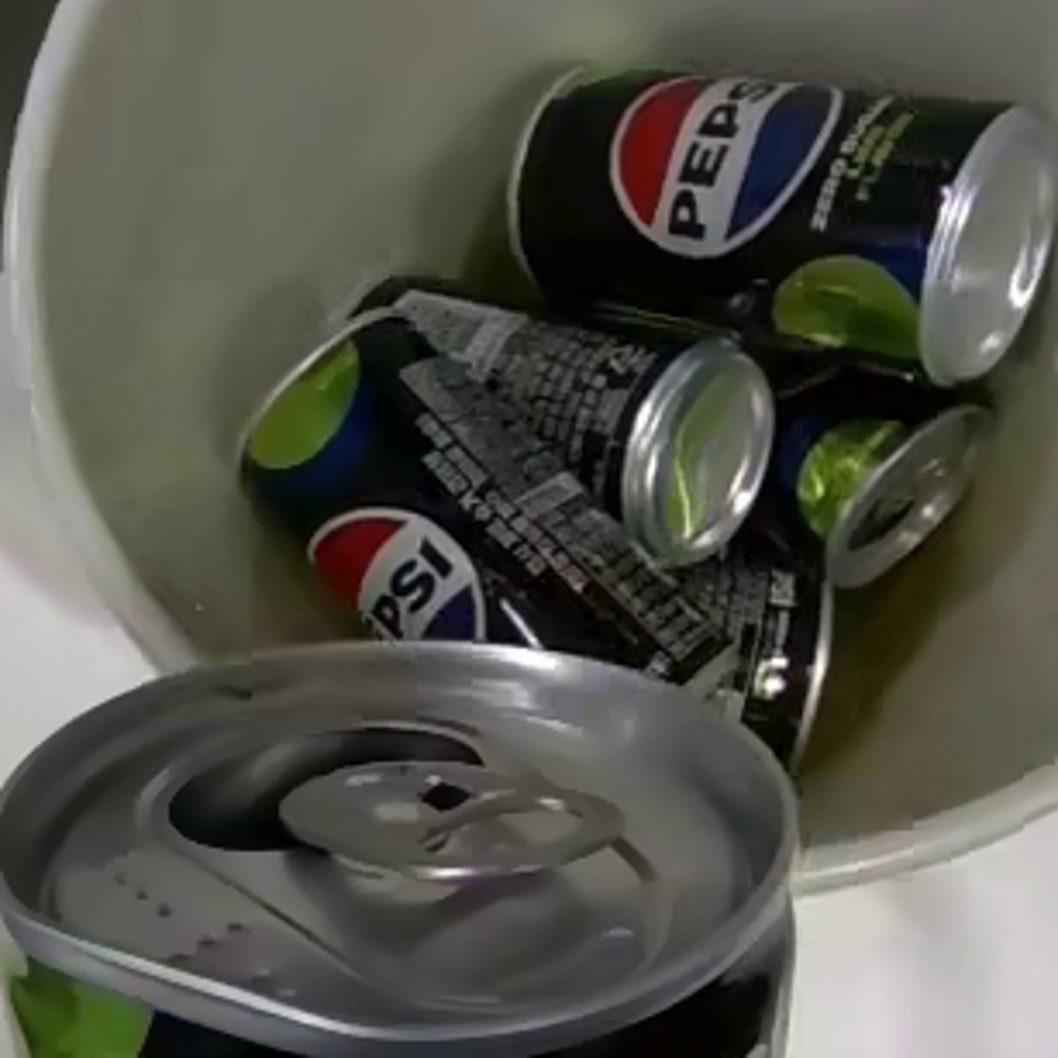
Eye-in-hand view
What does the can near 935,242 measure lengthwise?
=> 0.113 meters, roughly.
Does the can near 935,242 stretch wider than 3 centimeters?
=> yes
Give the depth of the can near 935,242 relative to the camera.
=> 0.242 meters or so.
